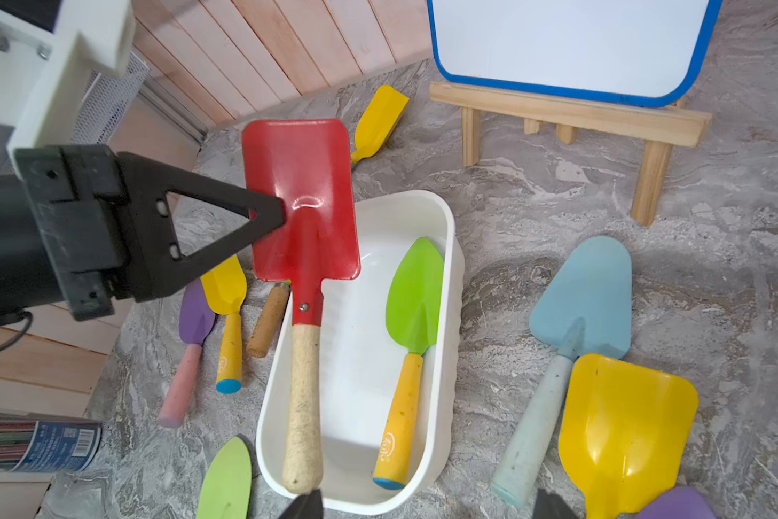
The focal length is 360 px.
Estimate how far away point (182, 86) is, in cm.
67.4
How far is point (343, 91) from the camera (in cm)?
56.5
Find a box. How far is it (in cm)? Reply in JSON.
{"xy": [360, 392], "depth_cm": 35.0}
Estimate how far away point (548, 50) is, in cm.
26.1
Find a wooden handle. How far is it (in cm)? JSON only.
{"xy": [304, 402], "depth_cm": 19.9}
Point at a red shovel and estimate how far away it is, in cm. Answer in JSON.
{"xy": [301, 214], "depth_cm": 22.4}
